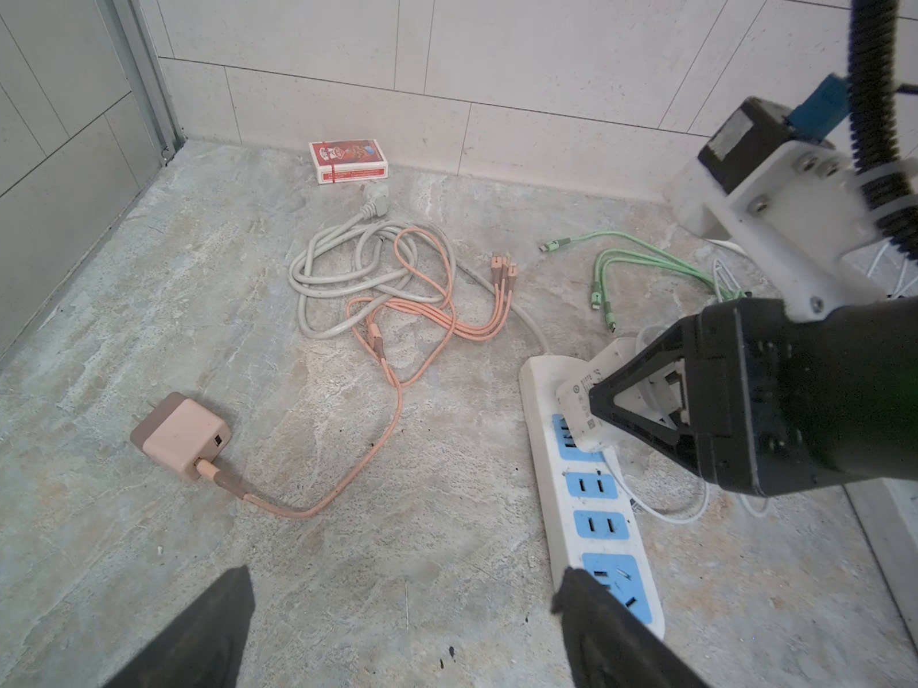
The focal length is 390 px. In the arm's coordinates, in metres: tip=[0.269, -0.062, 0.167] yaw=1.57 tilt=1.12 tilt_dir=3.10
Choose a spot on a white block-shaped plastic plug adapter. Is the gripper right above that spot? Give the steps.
White block-shaped plastic plug adapter: pixel (581, 405)
Spot straight below the gripper: (374, 643)
Gap right in the image ≈ 0.130 m
Gap up in the image ≈ 0.118 m
Image right, in the arm's axes = (cos(yaw), sin(yaw)) = (cos(1.57), sin(1.57)) = (0.001, 1.000)
Image up, in the arm's axes = (-sin(yaw), cos(yaw)) = (-1.000, 0.001)
Move = gap right × image right + gap up × image up = 0.130 × (0.001, 1.000) + 0.118 × (-1.000, 0.001) = (-0.118, 0.130) m
New position = tip + move = (0.269, -0.062) + (-0.118, 0.130) = (0.151, 0.068) m
Distance to move = √((-0.118)² + 0.130²) = 0.176 m
Lined up (within 0.02 m)? 0.176 ≥ 0.02, so no
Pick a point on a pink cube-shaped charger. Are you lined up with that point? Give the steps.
Pink cube-shaped charger: pixel (182, 437)
Spot straight below the gripper: (374, 643)
Gap right in the image ≈ -0.132 m
Gap up in the image ≈ 0.105 m
Image right, in the arm's axes = (cos(yaw), sin(yaw)) = (cos(1.57), sin(1.57)) = (0.001, 1.000)
Image up, in the arm's axes = (-sin(yaw), cos(yaw)) = (-1.000, 0.001)
Move = gap right × image right + gap up × image up = -0.132 × (0.001, 1.000) + 0.105 × (-1.000, 0.001) = (-0.105, -0.132) m
New position = tip + move = (0.269, -0.062) + (-0.105, -0.132) = (0.164, -0.194) m
Distance to move = √((-0.105)² + (-0.132)²) = 0.169 m
Lined up (within 0.02 m)? 0.169 ≥ 0.02, so no
